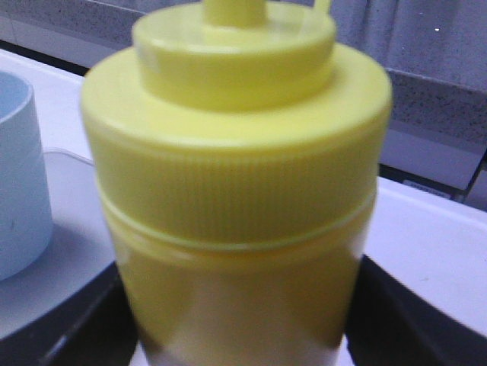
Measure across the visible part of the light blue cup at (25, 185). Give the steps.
Actual size ≈ 8.9 cm
Edge pixels: (25, 81), (25, 268)
Size in pixels = 268 - 81 = 187 px
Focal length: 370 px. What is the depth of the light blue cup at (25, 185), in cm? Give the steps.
Depth = focal length × actual size / size in pixels = 370 × 8.9 / 187 = 17.6 cm
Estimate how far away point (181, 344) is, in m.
0.076
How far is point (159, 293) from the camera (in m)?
0.074
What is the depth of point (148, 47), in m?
0.062
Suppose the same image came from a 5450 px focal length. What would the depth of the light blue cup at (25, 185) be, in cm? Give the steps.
Depth = focal length × actual size / size in pixels = 5450 × 8.9 / 187 = 259.4 cm
